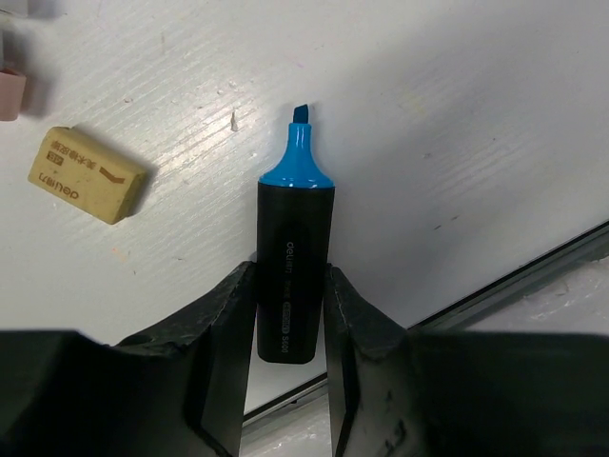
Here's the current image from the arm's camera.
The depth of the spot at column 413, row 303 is 15.6 centimetres.
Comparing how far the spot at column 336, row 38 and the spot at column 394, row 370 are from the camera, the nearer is the spot at column 394, row 370.
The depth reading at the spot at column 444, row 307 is 15.7 centimetres.
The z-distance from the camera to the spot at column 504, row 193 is 14.4 centimetres.
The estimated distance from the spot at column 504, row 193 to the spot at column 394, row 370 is 13.5 centimetres.
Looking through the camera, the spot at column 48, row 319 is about 15.6 centimetres away.
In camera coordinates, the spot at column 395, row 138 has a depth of 13.8 centimetres.
